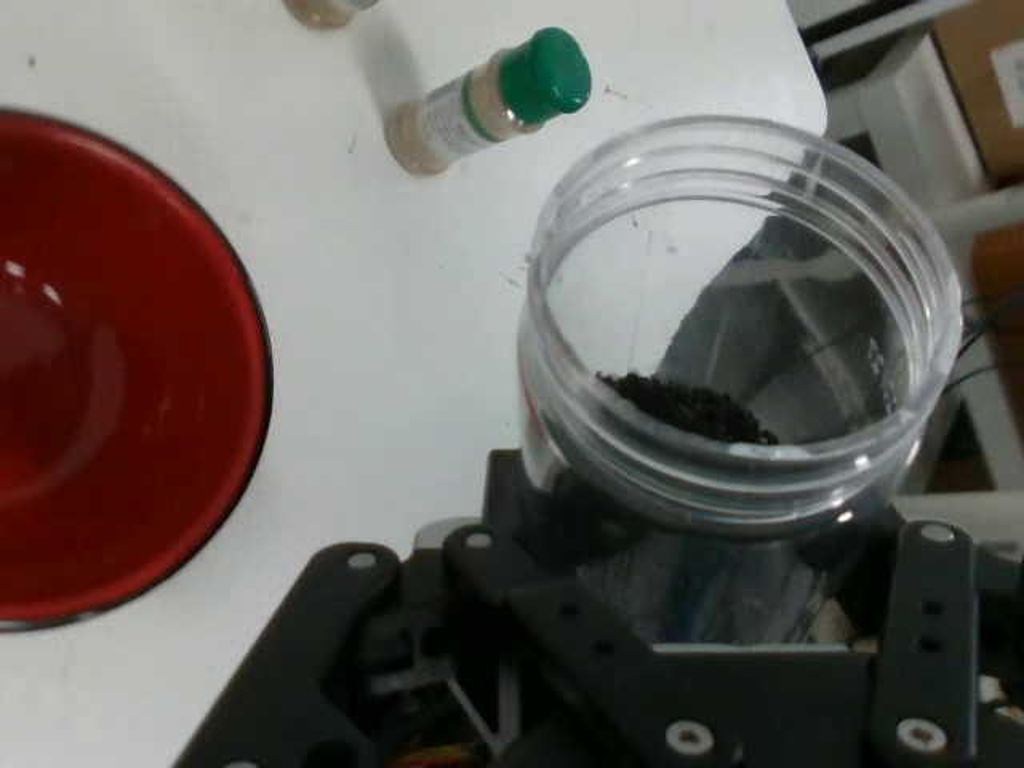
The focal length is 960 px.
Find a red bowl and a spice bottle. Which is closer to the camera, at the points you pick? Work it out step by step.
Red bowl: at (136, 351), depth: about 35.2 cm
Spice bottle: at (532, 84), depth: about 40.6 cm
Comparison: 35.2 < 40.6
Answer: red bowl
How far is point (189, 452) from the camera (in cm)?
33.8
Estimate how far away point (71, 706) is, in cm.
34.1
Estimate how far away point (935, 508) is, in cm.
81.9
